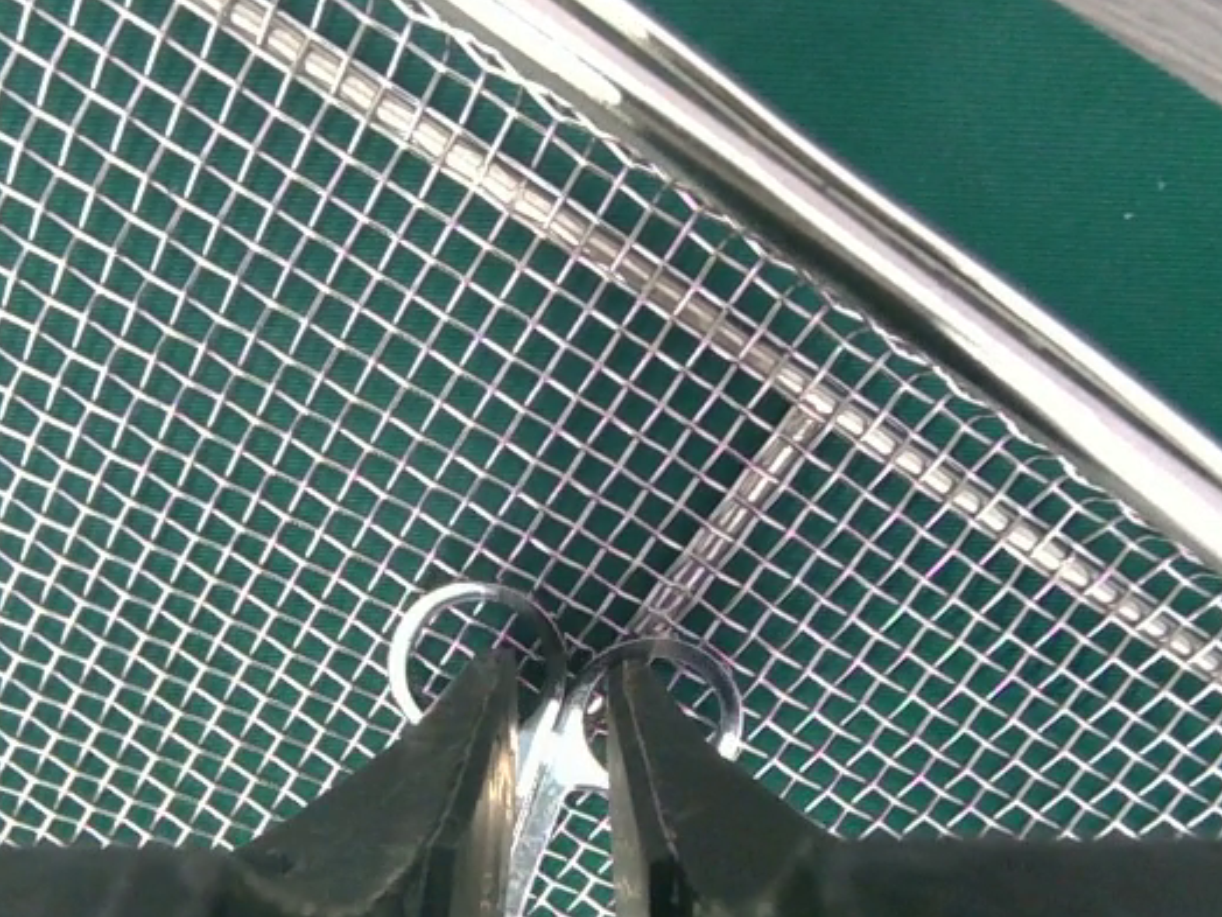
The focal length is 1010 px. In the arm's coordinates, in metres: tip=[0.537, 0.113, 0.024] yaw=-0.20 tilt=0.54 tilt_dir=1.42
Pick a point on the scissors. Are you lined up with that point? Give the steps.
Scissors: pixel (558, 771)
Where the gripper would land: (558, 676)
Error right in the image ~ 0.000 m
Error up in the image ~ -0.017 m
Image right, in the arm's axes = (cos(yaw), sin(yaw)) = (cos(-0.20), sin(-0.20)) = (0.980, -0.199)
Image up, in the arm's axes = (-sin(yaw), cos(yaw)) = (0.199, 0.980)
Move = error right * image right + error up * image up = 0.000 * (0.980, -0.199) + (-0.017) * (0.199, 0.980) = (-0.003, -0.017) m
Goal = tip + move = (0.537, 0.113) + (-0.003, -0.017) = (0.534, 0.096) m
Length of the move = sqrt((-0.003)**2 + (-0.017)**2) = 0.017 m
Lined up (within 0.02 m)? 0.017 < 0.02, so yes
